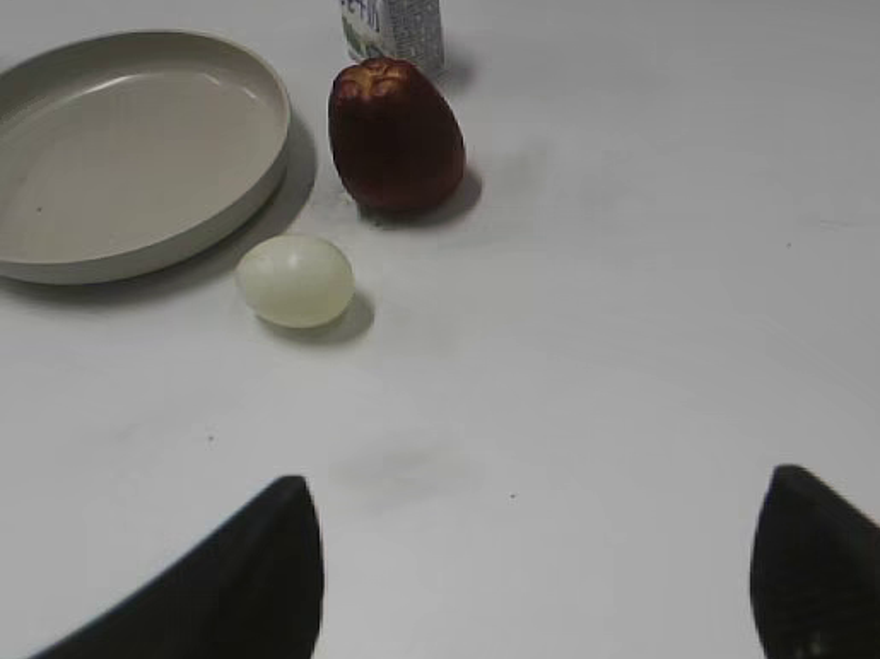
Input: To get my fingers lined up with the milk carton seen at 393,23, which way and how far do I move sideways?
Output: About 7.7 cm to the left, I think.
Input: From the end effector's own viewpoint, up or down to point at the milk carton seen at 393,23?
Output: Head up to aim at the milk carton seen at 393,23.
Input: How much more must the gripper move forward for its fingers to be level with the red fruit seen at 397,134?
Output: The red fruit seen at 397,134 is 32.0 cm ahead.
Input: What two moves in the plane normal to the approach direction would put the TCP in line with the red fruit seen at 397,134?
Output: Move 6.4 cm to the left and 0.7 cm up to align with the red fruit seen at 397,134.
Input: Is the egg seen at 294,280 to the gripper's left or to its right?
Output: Should be left.
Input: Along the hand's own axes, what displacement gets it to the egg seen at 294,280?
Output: Using the gripper's own axes, the move from the fingertips to the egg seen at 294,280 is 10.6 cm to the left, 4.8 cm down and 26.1 cm forward.
